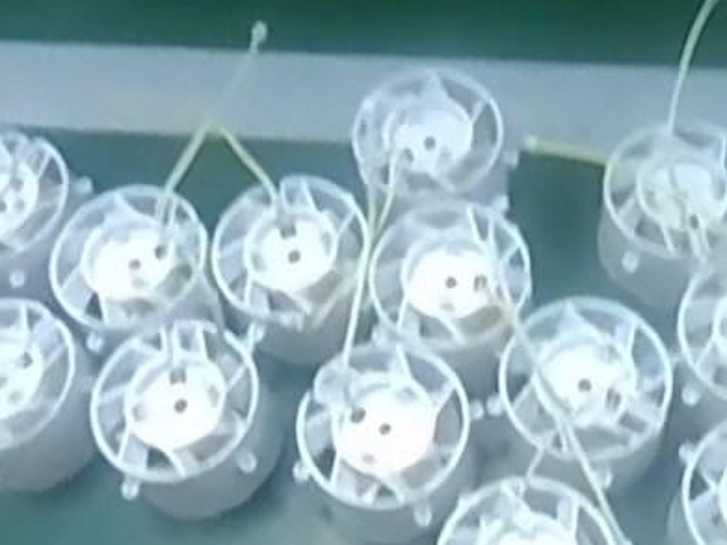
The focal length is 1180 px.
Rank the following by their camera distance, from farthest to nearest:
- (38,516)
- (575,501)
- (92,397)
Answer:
(38,516) > (92,397) > (575,501)

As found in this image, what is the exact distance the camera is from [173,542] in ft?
2.58

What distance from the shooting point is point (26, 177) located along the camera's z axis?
0.40 metres

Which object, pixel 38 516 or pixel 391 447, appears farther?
pixel 38 516

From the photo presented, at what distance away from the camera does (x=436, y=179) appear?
0.38 meters

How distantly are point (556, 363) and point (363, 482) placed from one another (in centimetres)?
6.6

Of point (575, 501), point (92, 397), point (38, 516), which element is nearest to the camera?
point (575, 501)

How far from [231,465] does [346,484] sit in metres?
0.04

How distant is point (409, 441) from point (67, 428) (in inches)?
4.05

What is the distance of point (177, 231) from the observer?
0.38 m

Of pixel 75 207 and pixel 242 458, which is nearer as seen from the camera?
pixel 242 458

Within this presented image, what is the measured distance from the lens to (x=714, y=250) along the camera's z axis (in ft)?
1.16

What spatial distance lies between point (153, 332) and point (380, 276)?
0.07 meters

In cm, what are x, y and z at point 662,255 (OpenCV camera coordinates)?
(9.2, -0.5, 35.6)

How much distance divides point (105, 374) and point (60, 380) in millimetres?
13

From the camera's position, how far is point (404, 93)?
38.7 cm

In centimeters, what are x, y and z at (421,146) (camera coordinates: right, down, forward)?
(1.9, -4.2, 38.5)

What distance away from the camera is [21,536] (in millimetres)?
777

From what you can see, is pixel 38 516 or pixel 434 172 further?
pixel 38 516

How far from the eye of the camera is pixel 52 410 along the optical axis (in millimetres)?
357

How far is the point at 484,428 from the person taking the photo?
362mm

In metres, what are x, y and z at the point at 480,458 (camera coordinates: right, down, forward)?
(0.036, 0.057, 0.362)

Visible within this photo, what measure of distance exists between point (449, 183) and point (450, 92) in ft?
0.12
